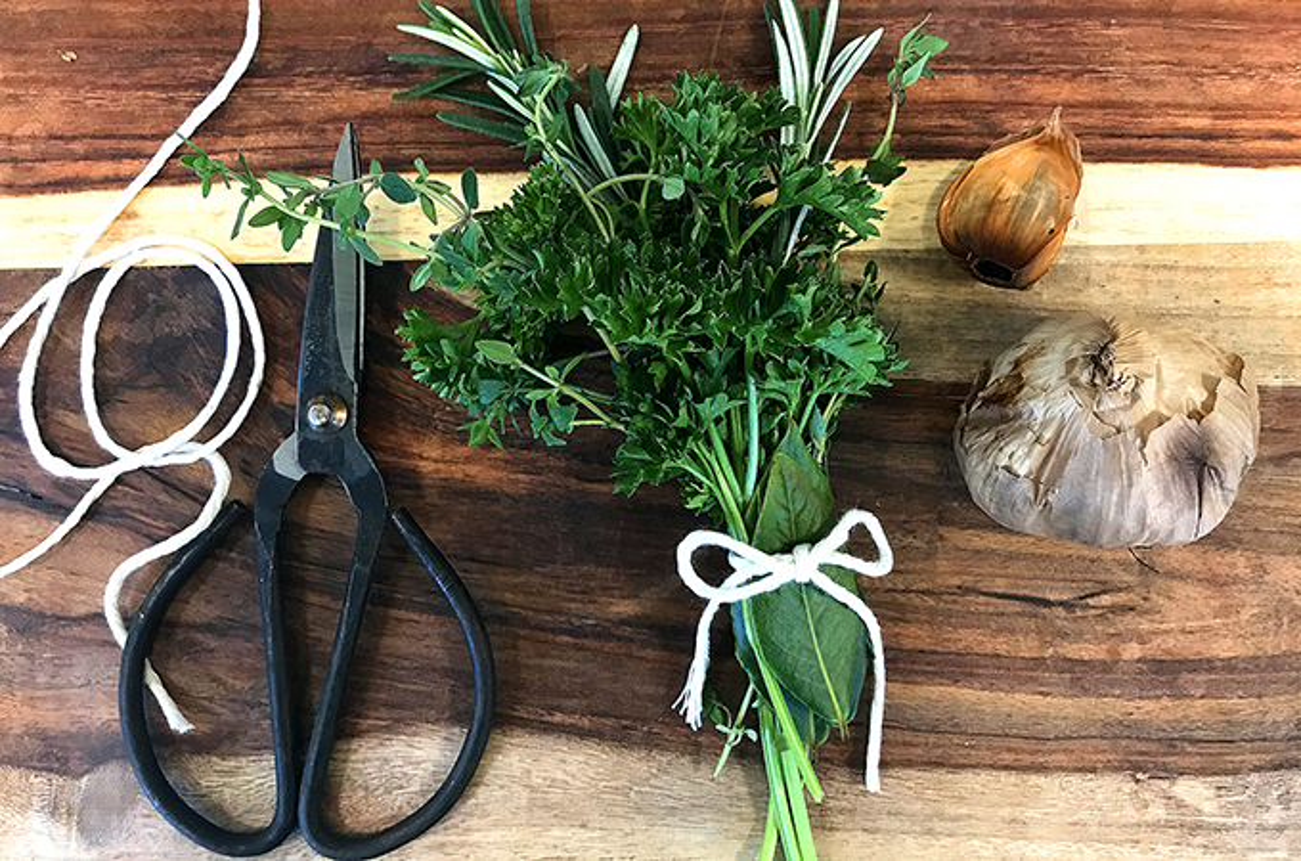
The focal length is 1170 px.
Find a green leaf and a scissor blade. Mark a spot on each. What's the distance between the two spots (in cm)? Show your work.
Green leaf: at (808, 611), depth ≈ 25.5 cm
Scissor blade: at (331, 320), depth ≈ 27.7 cm
Difference in the image plane ≈ 12.8 cm
Depth difference = 27.7 - 25.5 = 2.2 cm
Straight-line distance = √(difference in the image plane² + depth difference²) = √(12.8² + 2.2²) = 13.0 cm
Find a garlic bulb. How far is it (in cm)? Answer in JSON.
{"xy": [1110, 433], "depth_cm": 25.3}
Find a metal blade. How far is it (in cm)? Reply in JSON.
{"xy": [349, 264], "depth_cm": 28.1}
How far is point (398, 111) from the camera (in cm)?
30.0
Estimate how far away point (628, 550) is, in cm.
29.2
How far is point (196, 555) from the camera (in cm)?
28.5
